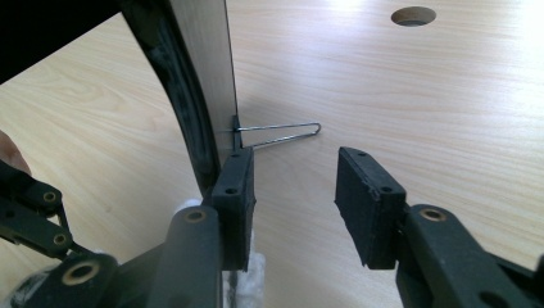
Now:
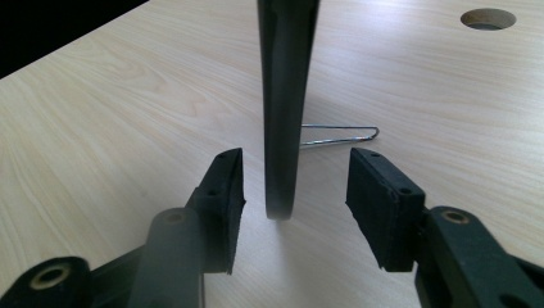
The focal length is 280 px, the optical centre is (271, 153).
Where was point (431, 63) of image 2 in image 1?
[366, 60]
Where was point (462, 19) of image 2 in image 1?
[393, 18]
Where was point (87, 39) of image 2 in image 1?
[43, 65]
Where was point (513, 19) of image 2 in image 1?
[434, 15]
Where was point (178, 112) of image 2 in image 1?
[138, 128]
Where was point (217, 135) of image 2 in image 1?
[176, 146]
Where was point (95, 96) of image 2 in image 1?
[54, 122]
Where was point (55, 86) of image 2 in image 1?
[12, 115]
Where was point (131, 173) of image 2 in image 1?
[95, 192]
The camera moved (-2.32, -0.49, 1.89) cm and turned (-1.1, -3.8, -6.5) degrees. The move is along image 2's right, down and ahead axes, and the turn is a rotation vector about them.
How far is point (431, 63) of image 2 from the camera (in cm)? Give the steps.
Match in image 1: (366, 60)
Lens distortion: small
With the camera's turn undone = (366, 60) rotated by (1.1, 3.8, 6.5) degrees = (399, 64)
Parallax in x = 399 - 431 = -32 px
Pixels from centre = 399 - 271 = 128 px
Depth = (focal length * move right - pixels from centre * move ahead) / parallax = (280 * (-2.32) - 128 * 1.89) / (-32) = (-649.6 - 241.92) / (-32) = -891.52 / (-32) = 27.9 cm
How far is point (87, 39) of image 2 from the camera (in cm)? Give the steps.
Match in image 1: (43, 65)
Lens distortion: small
With the camera's turn undone = (43, 65) rotated by (1.1, 3.8, 6.5) degrees = (82, 40)
Parallax in x = 82 - 87 = -5 px, too small to triangulate
Depth by eye ≈ 47.0 cm
